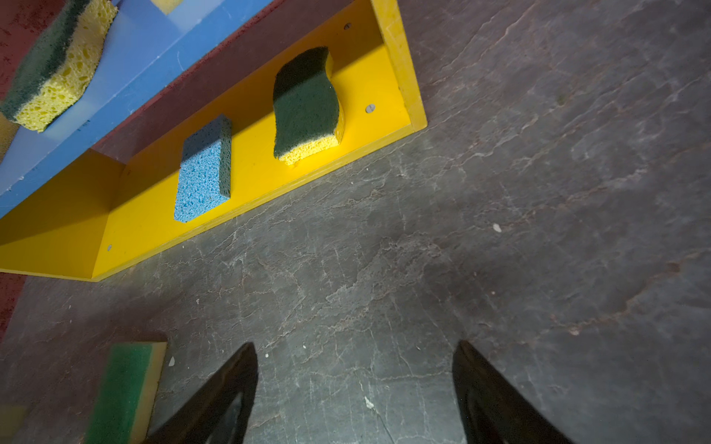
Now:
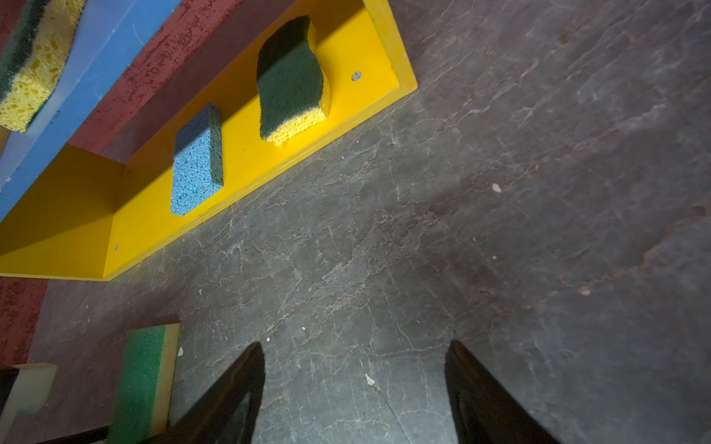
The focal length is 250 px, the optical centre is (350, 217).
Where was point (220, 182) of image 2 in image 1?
[227, 194]
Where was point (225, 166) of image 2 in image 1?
[233, 178]
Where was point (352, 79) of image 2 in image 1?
[366, 111]
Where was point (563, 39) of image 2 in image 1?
[560, 100]
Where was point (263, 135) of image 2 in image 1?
[277, 155]
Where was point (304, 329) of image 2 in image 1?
[305, 347]
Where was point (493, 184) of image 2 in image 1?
[494, 224]
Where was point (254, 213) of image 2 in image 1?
[259, 227]
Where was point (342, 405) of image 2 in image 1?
[340, 427]
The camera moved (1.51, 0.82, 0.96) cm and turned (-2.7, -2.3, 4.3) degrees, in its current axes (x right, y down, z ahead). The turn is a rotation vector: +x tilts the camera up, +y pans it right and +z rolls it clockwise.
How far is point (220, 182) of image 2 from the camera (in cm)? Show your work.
Same point in image 1: (227, 194)
Lens distortion: small
With the camera's turn undone = (227, 194) rotated by (2.7, 2.3, -4.3) degrees = (237, 191)
Disparity in x = 237 - 220 = 17 px
Pixels from centre = 237 - 350 = -113 px
Depth = (focal length × move right - pixels from centre × move ahead) / disparity = (250 × 1.51 - (-113) × 0.96) / 17 = (377.5 - (-108.48)) / 17 = 485.98 / 17 = 28.6 cm
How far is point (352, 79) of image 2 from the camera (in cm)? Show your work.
Same point in image 1: (366, 111)
Lens distortion: small, but non-square pixels can throw off triangulation
Depth ≈ 22.1 cm
